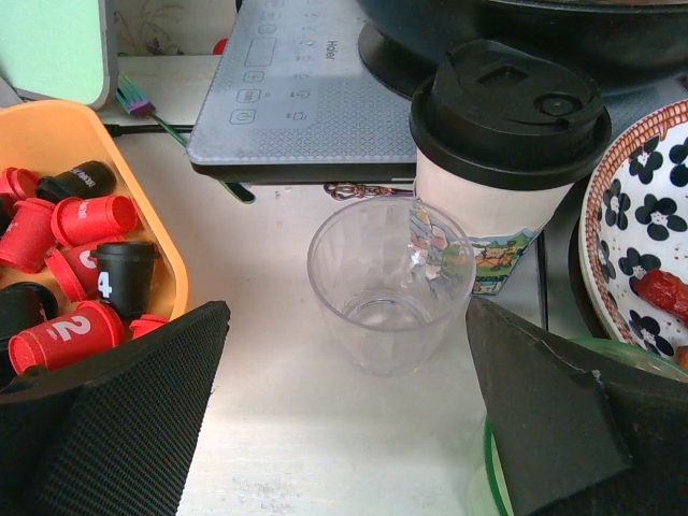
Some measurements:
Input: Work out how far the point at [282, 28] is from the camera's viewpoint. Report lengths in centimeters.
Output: 36.7
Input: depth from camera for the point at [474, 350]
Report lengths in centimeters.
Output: 14.2
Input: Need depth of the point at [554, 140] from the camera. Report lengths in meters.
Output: 0.162
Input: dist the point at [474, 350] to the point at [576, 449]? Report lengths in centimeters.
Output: 6.5
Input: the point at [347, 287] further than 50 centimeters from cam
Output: no
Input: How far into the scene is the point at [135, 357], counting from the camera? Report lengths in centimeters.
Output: 9.3
